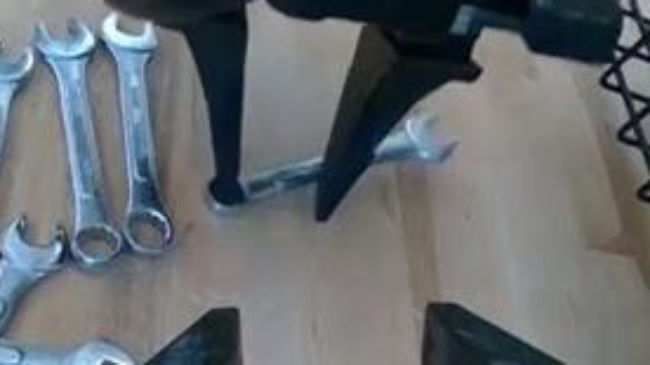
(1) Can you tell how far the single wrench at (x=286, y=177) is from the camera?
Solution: approx. 11.5 inches
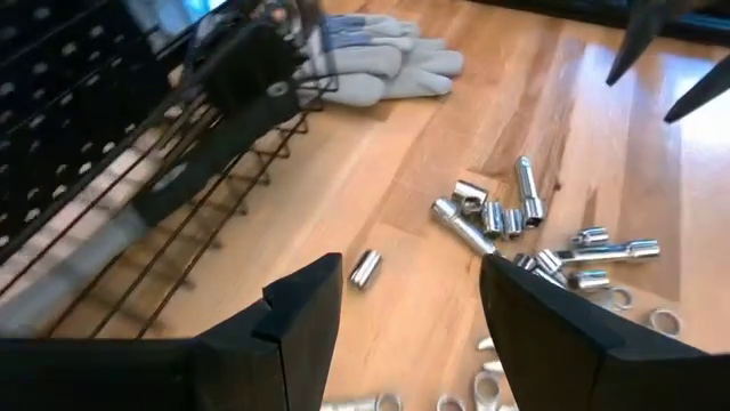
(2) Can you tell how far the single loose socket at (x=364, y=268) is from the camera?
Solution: approx. 10.4 inches
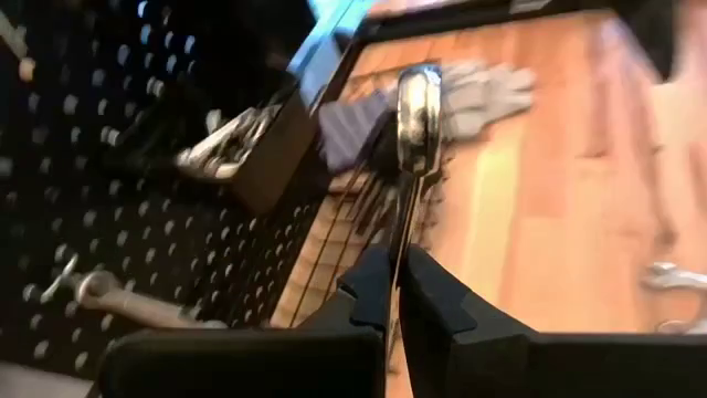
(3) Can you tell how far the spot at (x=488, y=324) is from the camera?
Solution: approx. 2.4 inches
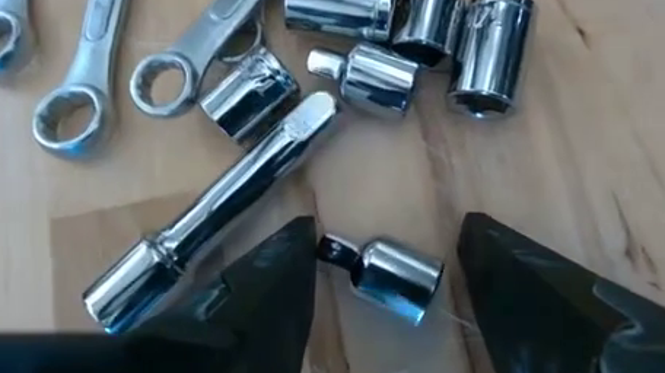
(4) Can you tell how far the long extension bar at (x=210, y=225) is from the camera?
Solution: approx. 4.0 inches
